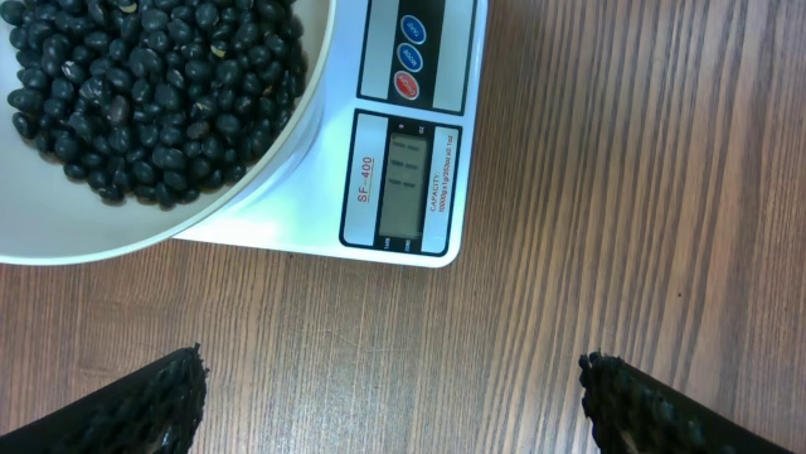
The forward distance from the fingertips along the tool axis to the bowl seen at [63, 227] is 5.9 cm.
To be in line with the scale seen at [362, 201], the fingertips should slide 2.0 cm left.
Seen from the wrist camera, the bowl seen at [63, 227] sits off the gripper axis vertically, at 0.9 cm up.
The forward distance from the fingertips along the tool axis to the display seen at [401, 212] is 11.7 cm.
In the pointing direction, the distance still to close between the jaws and the scale seen at [362, 201] is 11.6 cm.
Relative to the gripper, the bowl seen at [63, 227] is on the left.
